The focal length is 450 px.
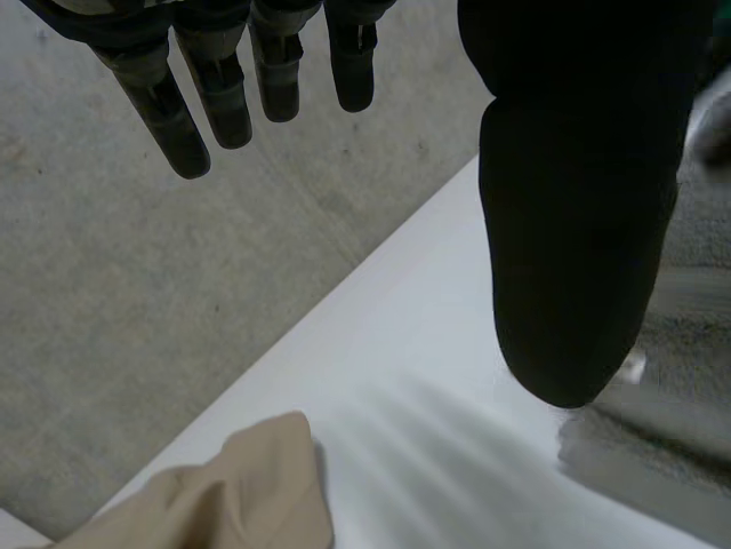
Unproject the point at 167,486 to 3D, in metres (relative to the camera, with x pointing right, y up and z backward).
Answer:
(-0.138, -0.144, -0.308)

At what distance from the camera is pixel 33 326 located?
0.567m

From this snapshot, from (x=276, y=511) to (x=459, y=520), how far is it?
0.369 ft

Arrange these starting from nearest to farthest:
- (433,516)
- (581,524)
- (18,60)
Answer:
1. (581,524)
2. (433,516)
3. (18,60)

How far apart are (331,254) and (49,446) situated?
0.465 meters

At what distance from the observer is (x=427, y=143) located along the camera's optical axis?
76.4cm

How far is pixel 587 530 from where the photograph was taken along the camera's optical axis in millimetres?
204

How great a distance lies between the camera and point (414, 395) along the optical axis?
1.188 feet

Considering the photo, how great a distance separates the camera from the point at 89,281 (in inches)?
23.09

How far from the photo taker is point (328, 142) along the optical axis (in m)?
0.695

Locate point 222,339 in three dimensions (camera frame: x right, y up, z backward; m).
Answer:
(-0.213, -0.090, -0.661)

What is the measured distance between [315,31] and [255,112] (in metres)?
0.158

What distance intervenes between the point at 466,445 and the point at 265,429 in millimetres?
150

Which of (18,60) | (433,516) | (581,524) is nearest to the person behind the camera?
(581,524)

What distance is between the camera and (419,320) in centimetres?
45.0

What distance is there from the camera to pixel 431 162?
77.0 cm

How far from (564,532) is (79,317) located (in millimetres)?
607

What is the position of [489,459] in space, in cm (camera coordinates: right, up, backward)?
(7.4, -10.8, -26.8)

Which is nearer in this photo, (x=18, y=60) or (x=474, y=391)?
(x=474, y=391)

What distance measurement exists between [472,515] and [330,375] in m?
0.257

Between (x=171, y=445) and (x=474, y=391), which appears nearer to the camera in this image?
(x=474, y=391)

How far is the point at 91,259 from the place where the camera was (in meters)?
0.585

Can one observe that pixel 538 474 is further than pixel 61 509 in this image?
No
